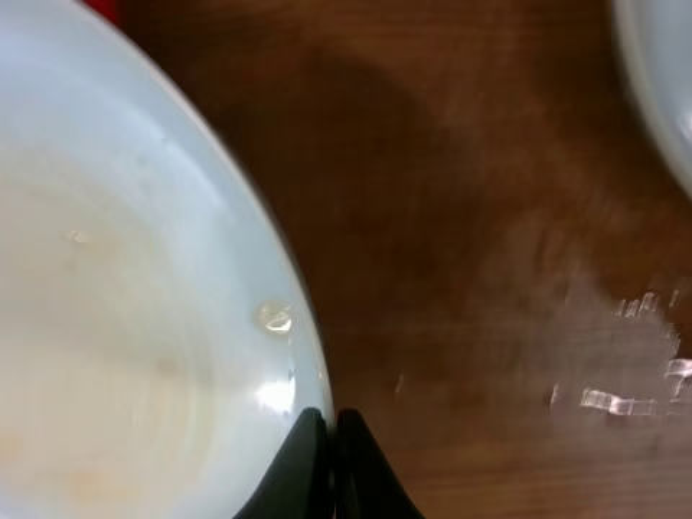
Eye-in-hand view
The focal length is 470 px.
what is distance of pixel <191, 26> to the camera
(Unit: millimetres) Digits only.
121
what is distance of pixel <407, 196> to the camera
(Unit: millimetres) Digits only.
131
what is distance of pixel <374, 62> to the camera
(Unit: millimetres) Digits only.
122
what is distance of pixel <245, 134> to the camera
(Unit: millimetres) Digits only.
127
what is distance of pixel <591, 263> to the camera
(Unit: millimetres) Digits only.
134
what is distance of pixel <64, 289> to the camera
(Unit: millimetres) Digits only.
127
